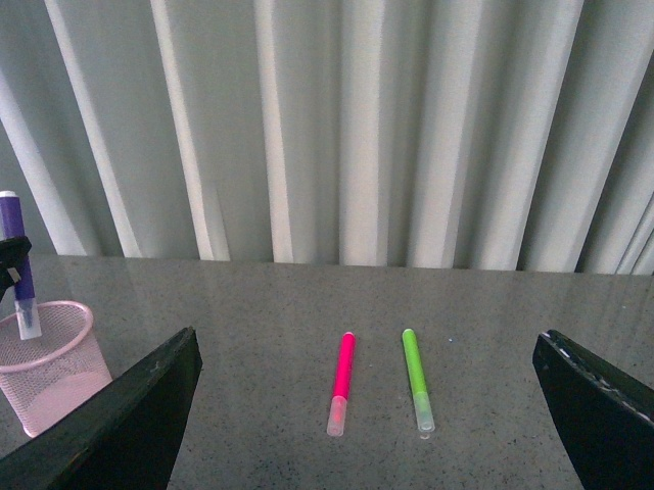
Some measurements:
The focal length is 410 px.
How far apart, point to point, are pixel (54, 57) and pixel (251, 93)? (Unit: mm) Leave out the unit.
268
Would pixel (280, 129) be more than 1000mm from the camera in this shot? (yes/no)
No
Find the depth of pixel (54, 57). (Unit: mm) Leave out the unit.
545
